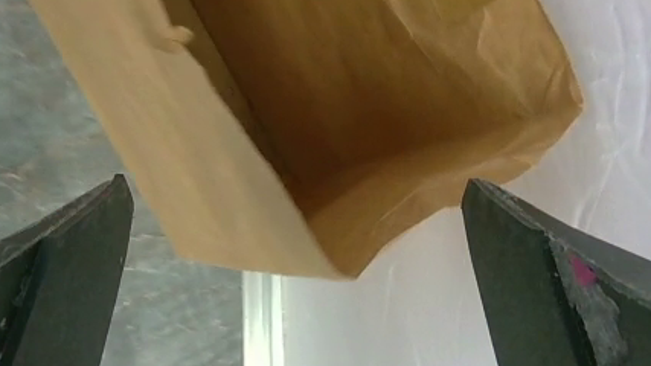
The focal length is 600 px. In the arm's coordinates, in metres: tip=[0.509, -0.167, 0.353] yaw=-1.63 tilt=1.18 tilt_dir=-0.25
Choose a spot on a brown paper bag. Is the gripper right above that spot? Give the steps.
Brown paper bag: pixel (372, 64)
Spot straight below the gripper: (113, 253)
Error right in the picture ≈ 0.102 m
Error up in the picture ≈ 0.093 m
Picture right, in the arm's axes = (cos(yaw), sin(yaw)) = (cos(-1.63), sin(-1.63)) = (-0.059, -0.998)
Picture up, in the arm's axes = (-sin(yaw), cos(yaw)) = (0.998, -0.059)
Move = error right · picture right + error up · picture up = 0.102 · (-0.059, -0.998) + 0.093 · (0.998, -0.059) = (0.087, -0.107) m
New position = tip + move = (0.509, -0.167) + (0.087, -0.107) = (0.596, -0.274) m
Distance to move = √(0.087² + (-0.107)²) = 0.138 m
Lined up (within 0.02 m)? 0.138 ≥ 0.02, so no
